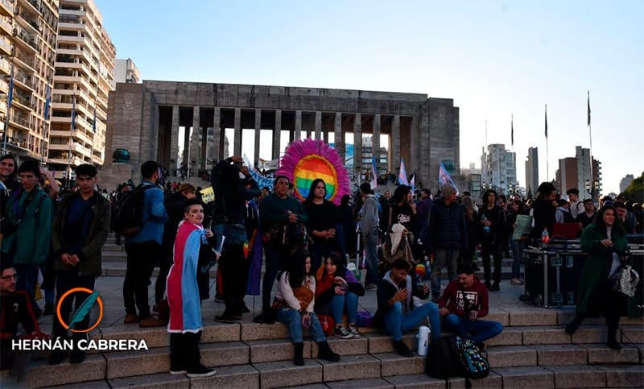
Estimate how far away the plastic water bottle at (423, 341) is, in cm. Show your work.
Endpoints: (424, 325), (420, 356)
Real size ≈ 34.6 cm
Size in pixels = √((424 − 420)² + (356 − 325)²) = 31 px
Focal length ≈ 420 px
Distance = focal length × real size / size in pixels = 420 × 34.6 / 31 = 468.8 cm
